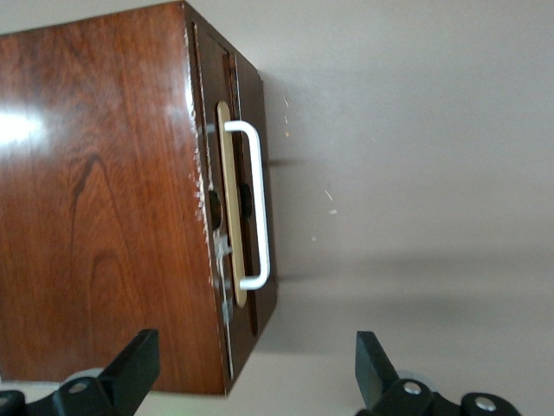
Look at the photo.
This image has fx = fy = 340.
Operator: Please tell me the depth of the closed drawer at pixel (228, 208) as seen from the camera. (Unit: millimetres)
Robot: 323 mm from the camera.
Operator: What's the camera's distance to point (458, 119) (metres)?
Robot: Approximately 0.421 m.
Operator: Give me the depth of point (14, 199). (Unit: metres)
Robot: Depth: 0.321 m.
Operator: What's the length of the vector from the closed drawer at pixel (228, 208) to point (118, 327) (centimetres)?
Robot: roughly 15.5 cm
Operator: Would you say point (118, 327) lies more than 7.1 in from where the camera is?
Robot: yes
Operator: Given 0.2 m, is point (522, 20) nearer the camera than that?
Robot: no
